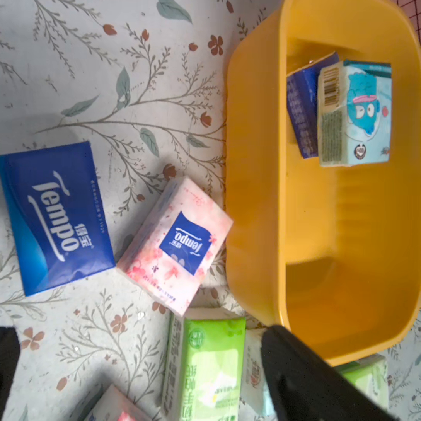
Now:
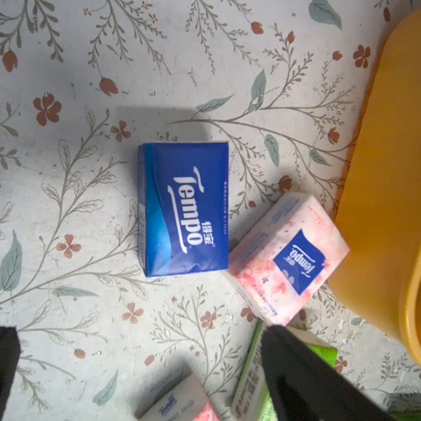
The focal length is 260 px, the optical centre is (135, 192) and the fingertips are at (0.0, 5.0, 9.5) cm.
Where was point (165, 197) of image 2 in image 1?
[27, 209]
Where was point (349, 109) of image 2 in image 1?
[215, 94]
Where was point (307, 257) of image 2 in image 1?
[193, 236]
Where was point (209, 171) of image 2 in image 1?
[72, 173]
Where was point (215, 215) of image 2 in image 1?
[88, 216]
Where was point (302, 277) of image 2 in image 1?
[192, 257]
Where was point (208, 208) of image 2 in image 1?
[78, 210]
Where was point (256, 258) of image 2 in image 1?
[143, 248]
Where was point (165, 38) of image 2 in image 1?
[13, 49]
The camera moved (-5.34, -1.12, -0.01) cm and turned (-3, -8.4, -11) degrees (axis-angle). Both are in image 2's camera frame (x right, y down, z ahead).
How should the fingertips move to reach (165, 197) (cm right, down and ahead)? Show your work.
In image 1: (27, 209)
Lens distortion: small
Without the rotation = (27, 209) rotated by (3, 8.4, 11) degrees = (69, 179)
Parallax in x = 69 - 165 = -96 px
Pixels from centre = 69 - 135 = -66 px
Depth = (focal length · move right - pixels from centre · move ahead) / parallax = (260 · (-5.34) - (-66) · (-0.01)) / (-96) = (-1388.4 - 0.66) / (-96) = -1389.06 / (-96) = 14.5 cm
Right of the camera = (x - centre x) · depth / focal length = (165 - 135) · 14.5 / 260 = 1.7 cm
Down from the camera = (y - centre y) · depth / focal length = (197 - 192) · 14.5 / 260 = 0.3 cm
Offset = (right, down, depth) - fingertips = (1.7, 0.3, 14.5) - (0.0, 5.0, 9.5) = (1.7, -4.7, 5.0) cm
Is that point where the fingertips would close? no
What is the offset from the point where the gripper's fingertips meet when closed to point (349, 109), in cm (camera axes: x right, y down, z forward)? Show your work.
In image 1: (215, 94)
Lens distortion: small
Without the rotation = (215, 94) rotated by (3, 8.4, 11) degrees = (282, 94)
Parallax in x = 282 - 349 = -67 px
Pixels from centre = 282 - 135 = 147 px
Depth = (focal length · move right - pixels from centre · move ahead) / parallax = (260 · (-5.34) - 147 · (-0.01)) / (-67) = (-1388.4 - (-1.47)) / (-67) = -1386.93 / (-67) = 20.7 cm
Right of the camera ≈ 17.1 cm
Down from the camera ≈ -6.1 cm
Offset = (right, down, depth) - fingertips = (17.1, -6.1, 20.7) - (0.0, 5.0, 9.5) = (17.1, -11.1, 11.2) cm
Is that point where the fingertips would close? no
